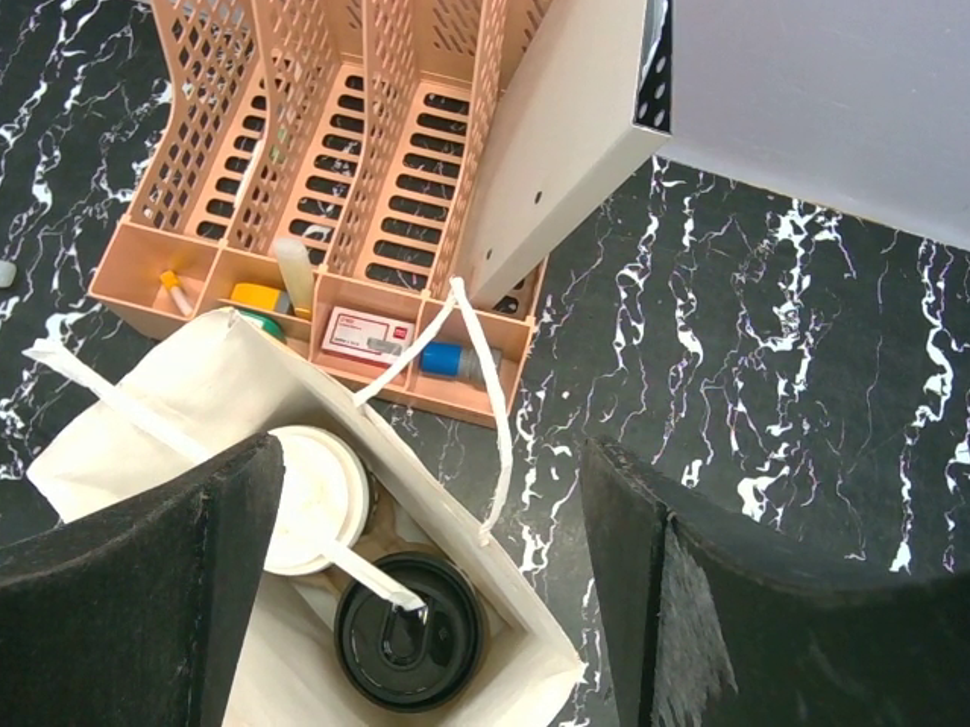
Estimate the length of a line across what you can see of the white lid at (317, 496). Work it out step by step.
Physical size ≈ 8.2 cm
Edges: (314, 571), (321, 430)
Size in pixels = √((321 − 314)² + (571 − 430)²) = 141 px
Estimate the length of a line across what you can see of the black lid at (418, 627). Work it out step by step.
Physical size ≈ 8.4 cm
Edges: (354, 685), (467, 583)
Size in pixels = √((467 − 354)² + (685 − 583)²) = 152 px
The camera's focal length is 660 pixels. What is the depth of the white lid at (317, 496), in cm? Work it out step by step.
Distance = focal length × physical size / size in pixels = 660 × 8.2 / 141 = 38.4 cm
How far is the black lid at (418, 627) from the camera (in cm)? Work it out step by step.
Distance = focal length × physical size / size in pixels = 660 × 8.4 / 152 = 36.5 cm
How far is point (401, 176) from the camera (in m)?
0.617
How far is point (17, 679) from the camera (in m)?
0.060
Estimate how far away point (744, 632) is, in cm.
6.8
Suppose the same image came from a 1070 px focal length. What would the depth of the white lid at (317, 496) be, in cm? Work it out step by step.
Distance = focal length × physical size / size in pixels = 1070 × 8.2 / 141 = 62.2 cm
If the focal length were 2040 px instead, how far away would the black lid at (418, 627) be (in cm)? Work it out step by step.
Distance = focal length × physical size / size in pixels = 2040 × 8.4 / 152 = 112.7 cm
